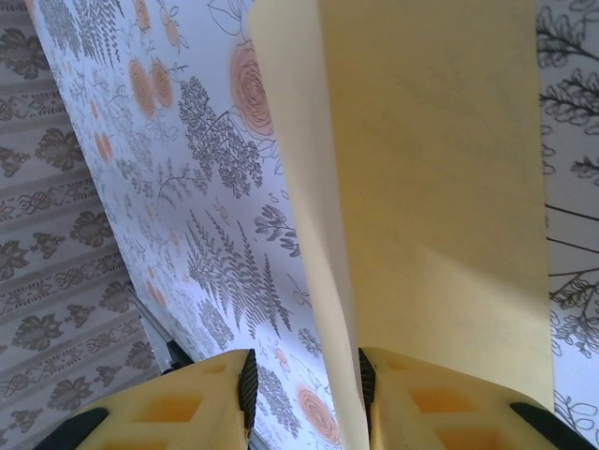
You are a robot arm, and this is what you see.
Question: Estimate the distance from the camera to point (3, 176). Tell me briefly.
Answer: Point (3, 176) sits 54.7 cm from the camera.

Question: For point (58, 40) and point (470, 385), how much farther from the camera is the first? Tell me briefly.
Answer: Relative to point (470, 385), point (58, 40) is further back by 33.9 cm.

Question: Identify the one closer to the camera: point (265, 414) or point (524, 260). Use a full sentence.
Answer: When point (265, 414) and point (524, 260) are compared by distance to the camera, the closer is point (524, 260).

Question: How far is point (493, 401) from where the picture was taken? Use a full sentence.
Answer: From where the picture was taken, point (493, 401) is about 6.3 cm away.

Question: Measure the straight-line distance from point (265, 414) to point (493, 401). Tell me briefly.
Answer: The distance of point (265, 414) from point (493, 401) is about 29.3 cm.

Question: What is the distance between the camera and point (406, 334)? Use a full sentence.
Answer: From where the picture was taken, point (406, 334) is about 13.7 cm away.

